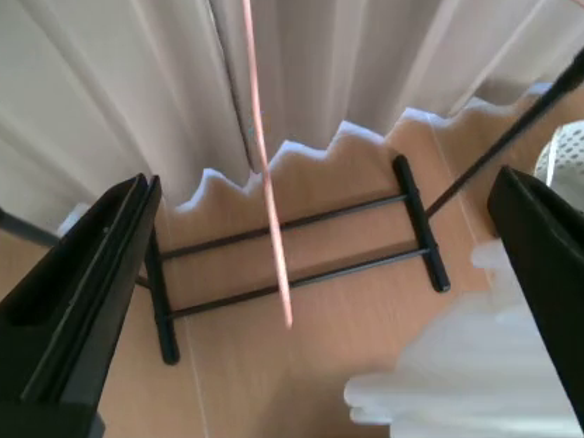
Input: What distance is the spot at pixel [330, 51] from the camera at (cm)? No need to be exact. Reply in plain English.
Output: The z-distance from the camera to the spot at pixel [330, 51] is 84 cm.
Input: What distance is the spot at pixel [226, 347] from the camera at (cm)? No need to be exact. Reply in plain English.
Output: The z-distance from the camera to the spot at pixel [226, 347] is 122 cm.
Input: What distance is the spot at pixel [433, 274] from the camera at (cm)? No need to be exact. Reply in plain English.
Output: The z-distance from the camera to the spot at pixel [433, 274] is 126 cm.
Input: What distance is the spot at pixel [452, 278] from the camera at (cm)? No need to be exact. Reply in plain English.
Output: The z-distance from the camera to the spot at pixel [452, 278] is 127 cm.
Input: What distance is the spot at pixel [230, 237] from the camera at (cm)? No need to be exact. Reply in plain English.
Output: The z-distance from the camera to the spot at pixel [230, 237] is 129 cm.
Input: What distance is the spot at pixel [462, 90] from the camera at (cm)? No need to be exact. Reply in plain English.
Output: The z-distance from the camera to the spot at pixel [462, 90] is 121 cm.
